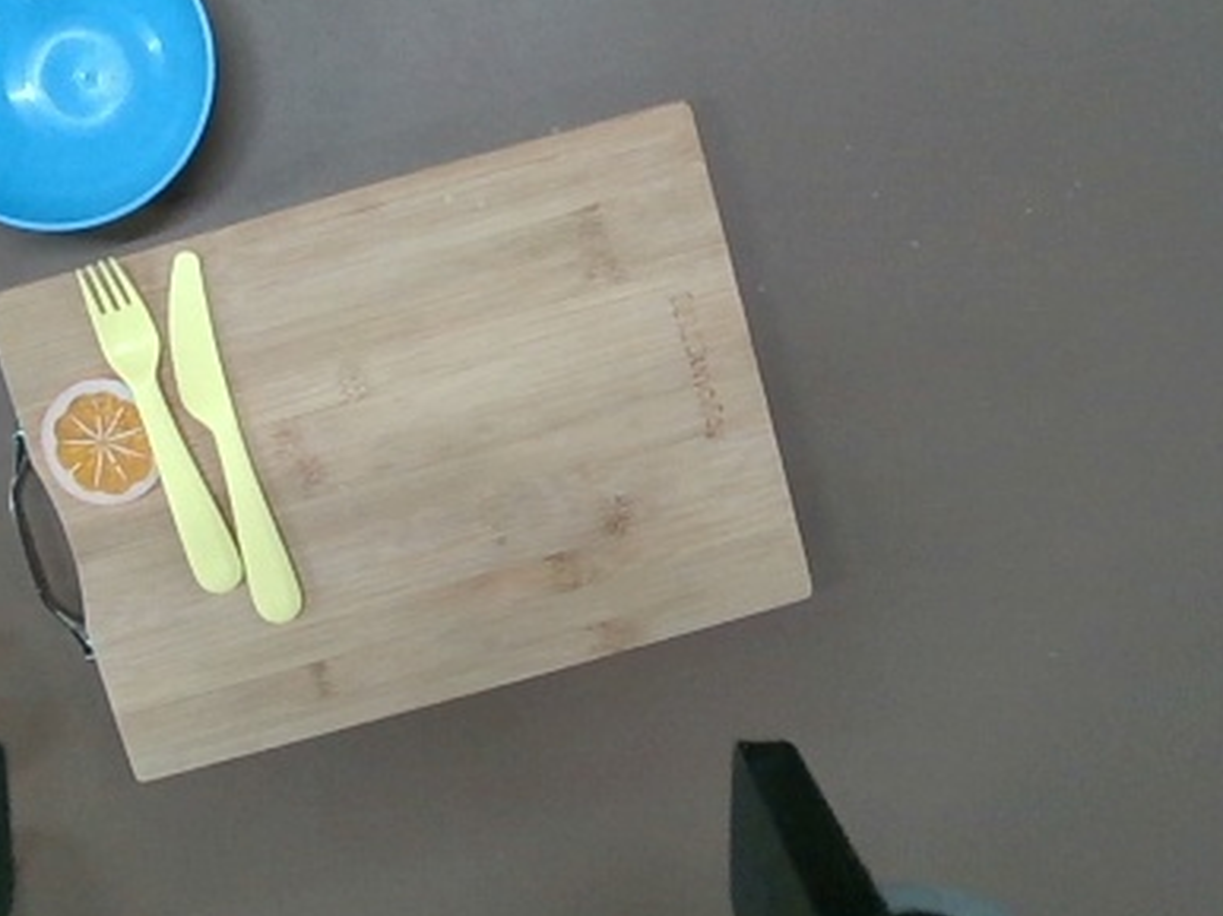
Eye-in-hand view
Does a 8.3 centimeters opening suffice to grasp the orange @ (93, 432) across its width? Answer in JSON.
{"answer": true}
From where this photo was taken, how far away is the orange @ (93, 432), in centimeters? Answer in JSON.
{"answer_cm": 54.6}
